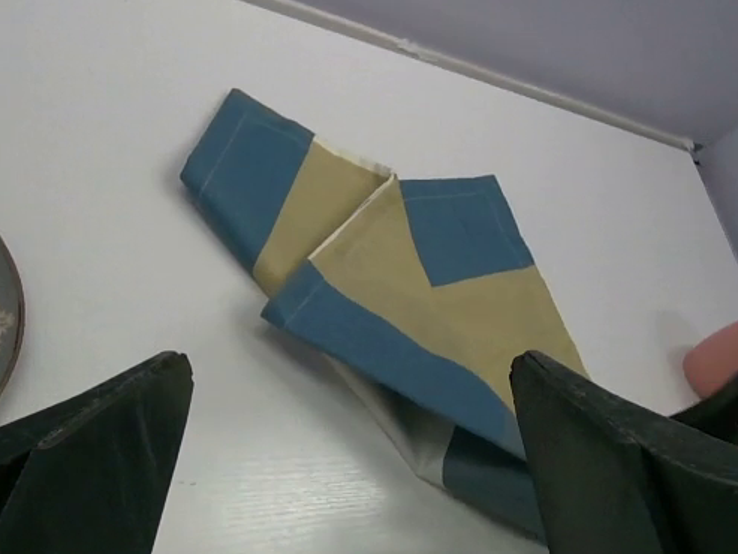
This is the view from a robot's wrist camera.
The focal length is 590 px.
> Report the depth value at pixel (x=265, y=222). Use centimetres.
45.8 centimetres
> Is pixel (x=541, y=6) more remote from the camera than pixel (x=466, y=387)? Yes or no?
Yes
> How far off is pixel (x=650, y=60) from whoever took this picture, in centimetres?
75.6 centimetres
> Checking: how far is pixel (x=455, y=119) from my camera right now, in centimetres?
65.1 centimetres
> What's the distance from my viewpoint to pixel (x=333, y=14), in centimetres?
64.3 centimetres
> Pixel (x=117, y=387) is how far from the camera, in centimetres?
11.5 centimetres
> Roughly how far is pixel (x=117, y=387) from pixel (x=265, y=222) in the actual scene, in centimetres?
35.0 centimetres
